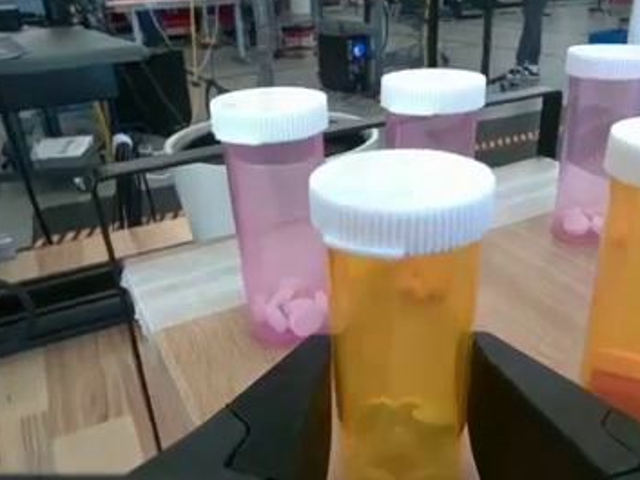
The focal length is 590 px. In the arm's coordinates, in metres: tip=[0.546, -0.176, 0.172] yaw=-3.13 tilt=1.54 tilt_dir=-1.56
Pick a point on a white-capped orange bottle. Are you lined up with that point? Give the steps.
White-capped orange bottle: at (401, 355)
Going straight down, the gripper lands at: (400, 357)
Offset right in the picture: about -0.001 m
Offset up in the picture: about -0.016 m
Picture right, in the arm's axes = (cos(yaw), sin(yaw)) = (cos(-3.13), sin(-3.13)) = (-1.000, -0.012)
Picture up, in the arm's axes = (-sin(yaw), cos(yaw)) = (0.012, -1.000)
Move = offset right * picture right + offset up * picture up = -0.001 * (-1.000, -0.012) + (-0.016) * (0.012, -1.000) = (0.001, 0.016) m
Goal = tip + move = (0.546, -0.176) + (0.001, 0.016) = (0.547, -0.160) m
Length of the move = sqrt(0.001^2 + 0.016^2) = 0.016 m
Lined up (within 0.02 m)? 0.016 < 0.02, so yes
